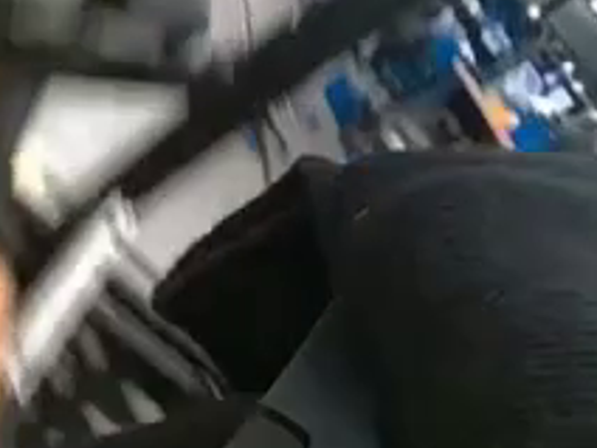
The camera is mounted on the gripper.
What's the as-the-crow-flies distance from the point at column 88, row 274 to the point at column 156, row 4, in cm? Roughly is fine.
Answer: Best guess: 44 cm.
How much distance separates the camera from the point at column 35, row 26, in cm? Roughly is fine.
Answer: It's about 26 cm away.
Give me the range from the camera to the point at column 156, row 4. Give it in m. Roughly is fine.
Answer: About 0.28 m.
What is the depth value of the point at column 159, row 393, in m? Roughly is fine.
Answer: 0.81 m from the camera.
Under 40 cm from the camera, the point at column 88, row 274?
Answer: no
